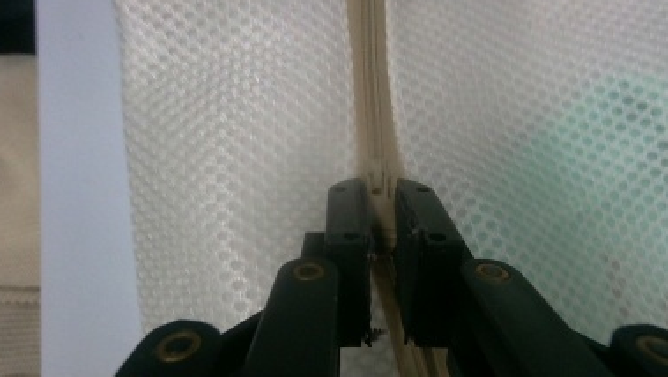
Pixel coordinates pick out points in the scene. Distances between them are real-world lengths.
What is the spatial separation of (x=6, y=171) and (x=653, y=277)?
0.267m

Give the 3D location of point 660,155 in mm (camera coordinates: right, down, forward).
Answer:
(105, -11, 122)

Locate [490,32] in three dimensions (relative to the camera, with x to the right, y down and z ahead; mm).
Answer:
(55, -54, 133)

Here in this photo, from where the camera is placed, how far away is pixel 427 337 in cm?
7.6

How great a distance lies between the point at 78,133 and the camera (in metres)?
0.134

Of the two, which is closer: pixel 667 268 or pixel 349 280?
pixel 349 280

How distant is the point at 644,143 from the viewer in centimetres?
12.3

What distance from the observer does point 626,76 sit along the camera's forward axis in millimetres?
127

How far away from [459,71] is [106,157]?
12.5 centimetres

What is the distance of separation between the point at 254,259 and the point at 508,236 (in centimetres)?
7.7

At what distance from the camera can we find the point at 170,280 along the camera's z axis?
0.405ft

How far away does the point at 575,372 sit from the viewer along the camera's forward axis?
1.84 inches

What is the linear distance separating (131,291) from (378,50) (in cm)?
11.6

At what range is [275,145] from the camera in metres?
0.127

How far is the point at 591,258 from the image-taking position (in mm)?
102

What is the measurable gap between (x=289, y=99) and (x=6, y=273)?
0.162m

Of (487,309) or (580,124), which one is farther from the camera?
(580,124)

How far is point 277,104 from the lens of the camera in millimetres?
130

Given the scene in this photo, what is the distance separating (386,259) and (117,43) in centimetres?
12.0

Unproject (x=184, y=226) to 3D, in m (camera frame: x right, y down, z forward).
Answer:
(-0.049, 0.013, 0.126)

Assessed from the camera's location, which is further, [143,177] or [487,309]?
[143,177]
